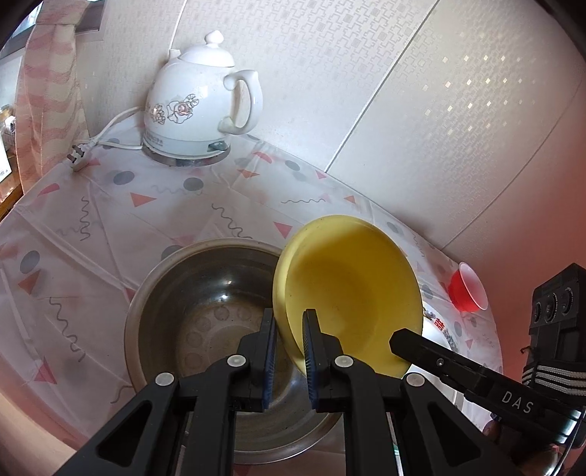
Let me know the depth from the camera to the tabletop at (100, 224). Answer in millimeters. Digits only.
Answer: 194
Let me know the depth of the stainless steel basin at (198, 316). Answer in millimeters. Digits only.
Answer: 188
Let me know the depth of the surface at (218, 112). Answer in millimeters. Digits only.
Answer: 269
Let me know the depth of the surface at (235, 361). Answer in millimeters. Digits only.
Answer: 75
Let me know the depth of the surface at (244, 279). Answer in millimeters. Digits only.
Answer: 207
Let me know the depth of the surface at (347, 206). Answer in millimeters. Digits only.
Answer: 411
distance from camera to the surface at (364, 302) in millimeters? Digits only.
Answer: 175
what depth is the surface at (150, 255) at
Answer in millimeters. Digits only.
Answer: 205
